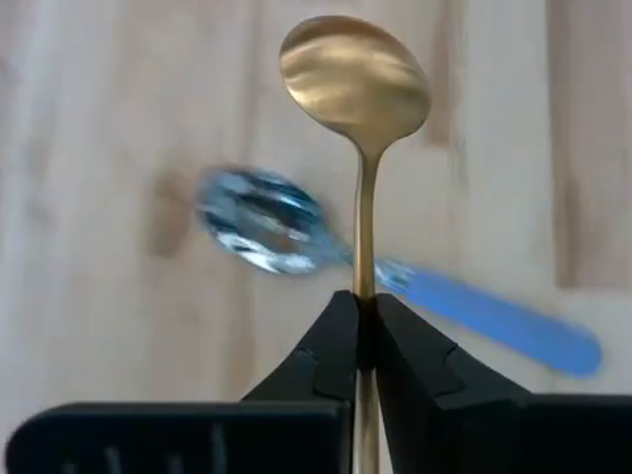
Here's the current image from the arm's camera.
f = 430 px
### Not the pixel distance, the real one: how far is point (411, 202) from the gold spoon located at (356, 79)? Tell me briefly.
About 3.1 inches apart.

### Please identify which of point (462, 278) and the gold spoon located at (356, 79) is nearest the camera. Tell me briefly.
Looks like the gold spoon located at (356, 79).

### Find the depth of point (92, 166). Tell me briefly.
Roughly 6.5 inches.

